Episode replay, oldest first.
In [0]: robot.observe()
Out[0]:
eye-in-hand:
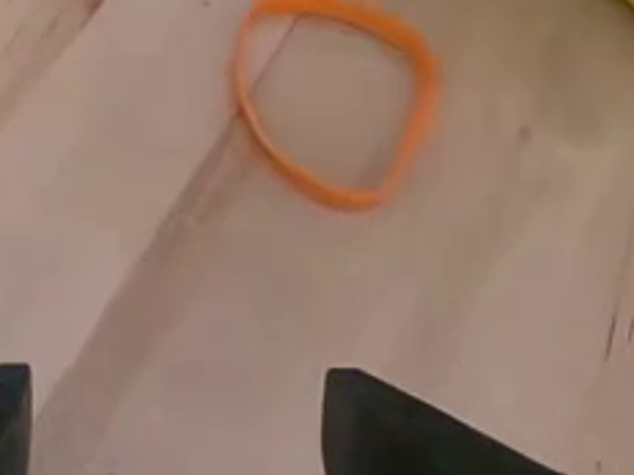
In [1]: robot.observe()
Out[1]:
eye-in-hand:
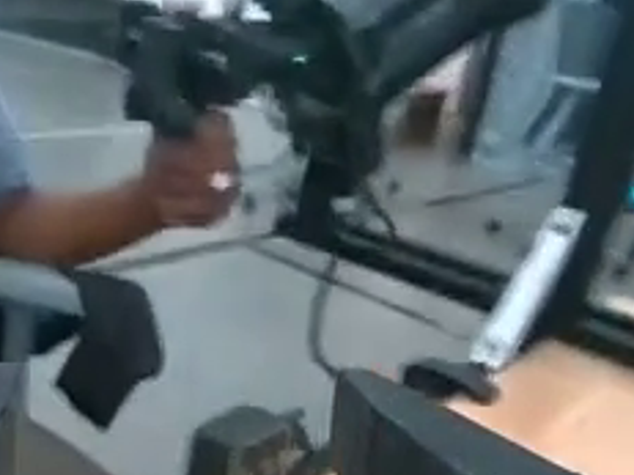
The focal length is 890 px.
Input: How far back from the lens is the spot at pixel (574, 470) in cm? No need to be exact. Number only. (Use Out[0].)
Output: 22
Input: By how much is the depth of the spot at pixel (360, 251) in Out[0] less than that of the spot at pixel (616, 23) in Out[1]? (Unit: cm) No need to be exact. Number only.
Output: 51
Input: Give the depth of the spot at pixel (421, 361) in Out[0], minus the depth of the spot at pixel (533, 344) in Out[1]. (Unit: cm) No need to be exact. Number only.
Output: -55
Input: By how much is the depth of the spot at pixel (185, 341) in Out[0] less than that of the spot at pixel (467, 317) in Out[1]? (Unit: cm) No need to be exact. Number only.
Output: 66
